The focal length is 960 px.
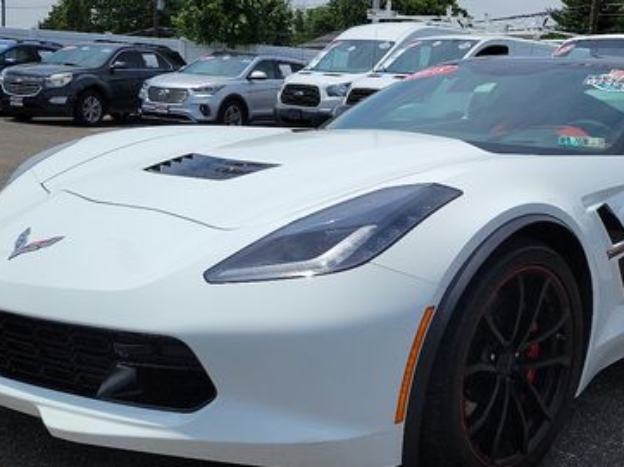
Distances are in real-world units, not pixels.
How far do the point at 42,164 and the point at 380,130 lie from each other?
4.21 feet

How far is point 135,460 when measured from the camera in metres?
2.88

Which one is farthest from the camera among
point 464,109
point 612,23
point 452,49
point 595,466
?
point 612,23

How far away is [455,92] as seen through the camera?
3951mm

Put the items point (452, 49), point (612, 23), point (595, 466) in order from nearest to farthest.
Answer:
point (595, 466)
point (452, 49)
point (612, 23)

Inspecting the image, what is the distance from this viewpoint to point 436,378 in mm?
2474

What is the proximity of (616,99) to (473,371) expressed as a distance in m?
1.61

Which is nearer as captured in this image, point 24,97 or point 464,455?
point 464,455

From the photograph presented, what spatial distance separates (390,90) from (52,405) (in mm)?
2335

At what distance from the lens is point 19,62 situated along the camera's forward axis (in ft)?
62.7

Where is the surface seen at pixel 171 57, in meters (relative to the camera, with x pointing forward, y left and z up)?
(19.75, 2.80, 3.54)

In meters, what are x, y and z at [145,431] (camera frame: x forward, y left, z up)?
(2.39, 0.41, -0.49)

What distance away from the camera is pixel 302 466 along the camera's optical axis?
2395mm

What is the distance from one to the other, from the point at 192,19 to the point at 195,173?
40.8 metres

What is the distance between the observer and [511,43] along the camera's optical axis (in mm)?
15003

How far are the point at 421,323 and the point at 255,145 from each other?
132 centimetres

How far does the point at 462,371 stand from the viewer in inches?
98.7

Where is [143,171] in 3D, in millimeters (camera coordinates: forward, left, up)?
(3222, 548, 203)

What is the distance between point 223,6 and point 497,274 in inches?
1610

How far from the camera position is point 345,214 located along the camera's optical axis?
2.60m

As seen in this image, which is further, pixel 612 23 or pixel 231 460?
pixel 612 23

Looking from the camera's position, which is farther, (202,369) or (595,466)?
(595,466)

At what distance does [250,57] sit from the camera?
17.9 metres
